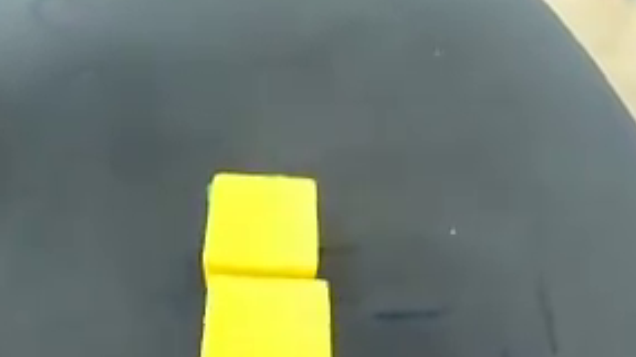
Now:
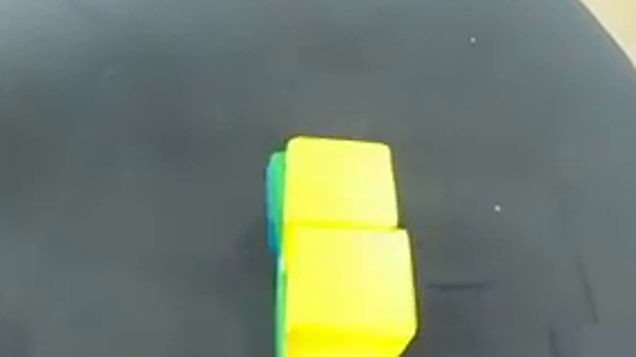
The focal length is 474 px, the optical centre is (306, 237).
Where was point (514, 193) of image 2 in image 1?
[473, 213]
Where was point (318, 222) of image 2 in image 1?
[239, 259]
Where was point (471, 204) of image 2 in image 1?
[427, 226]
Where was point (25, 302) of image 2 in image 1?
out of view
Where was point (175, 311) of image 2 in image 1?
[121, 336]
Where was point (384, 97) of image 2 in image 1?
[342, 114]
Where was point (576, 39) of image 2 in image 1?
[547, 51]
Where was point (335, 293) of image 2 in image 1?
[252, 335]
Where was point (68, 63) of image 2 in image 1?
[29, 79]
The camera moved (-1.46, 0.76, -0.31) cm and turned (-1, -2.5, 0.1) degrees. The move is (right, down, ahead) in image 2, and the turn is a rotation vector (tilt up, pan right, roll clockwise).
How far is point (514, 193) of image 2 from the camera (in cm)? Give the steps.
Match in image 1: (473, 213)
Lens distortion: too large to triangulate
Estimated depth ≈ 24.8 cm
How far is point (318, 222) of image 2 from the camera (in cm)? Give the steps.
Match in image 1: (239, 259)
Lens distortion: small
Corrected for the turn = (239, 259) rotated by (1, 2.5, -0.1) degrees = (260, 251)
Disparity in x = 260 - 318 = -58 px
Pixels from centre = 260 - 306 = -46 px
Depth = (focal length · move right - pixels from centre · move ahead) / disparity = (474 · (-1.46) - (-46) · (-0.31)) / (-58) = (-692.04 - 14.26) / (-58) = -706.3 / (-58) = 12.2 cm
